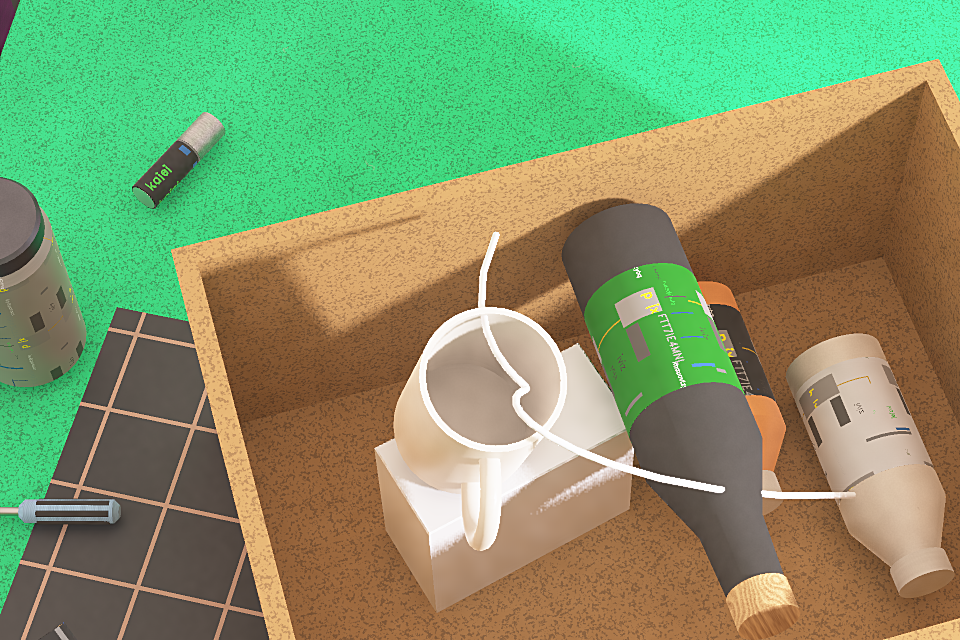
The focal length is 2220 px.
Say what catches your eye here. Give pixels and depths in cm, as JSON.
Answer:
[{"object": "screwdriver", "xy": [66, 511], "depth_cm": 118.9}, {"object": "mug", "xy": [478, 410], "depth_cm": 109.9}]

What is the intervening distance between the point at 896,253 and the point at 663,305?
0.21 m

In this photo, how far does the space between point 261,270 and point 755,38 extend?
40.4 cm

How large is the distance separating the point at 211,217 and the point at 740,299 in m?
0.31

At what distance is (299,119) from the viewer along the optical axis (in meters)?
1.33

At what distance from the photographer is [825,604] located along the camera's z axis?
1162 mm

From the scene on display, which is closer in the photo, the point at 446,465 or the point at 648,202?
the point at 446,465

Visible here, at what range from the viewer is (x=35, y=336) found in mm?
1197

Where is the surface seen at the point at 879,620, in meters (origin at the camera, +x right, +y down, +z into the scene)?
(0.208, 0.156, 1.156)

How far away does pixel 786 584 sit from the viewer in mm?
1019

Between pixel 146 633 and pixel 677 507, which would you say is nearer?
pixel 677 507

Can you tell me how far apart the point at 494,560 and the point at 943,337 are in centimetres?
27.4

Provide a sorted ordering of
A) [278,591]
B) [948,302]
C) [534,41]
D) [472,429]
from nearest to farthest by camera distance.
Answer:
[278,591], [472,429], [948,302], [534,41]

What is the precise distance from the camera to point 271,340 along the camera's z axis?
45.71 inches

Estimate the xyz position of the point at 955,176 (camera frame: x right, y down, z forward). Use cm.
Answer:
(24.0, -7.2, 112.1)

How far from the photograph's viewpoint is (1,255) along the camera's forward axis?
3.730ft

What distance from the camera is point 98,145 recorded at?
52.29 inches

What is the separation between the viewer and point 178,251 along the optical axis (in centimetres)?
108.5
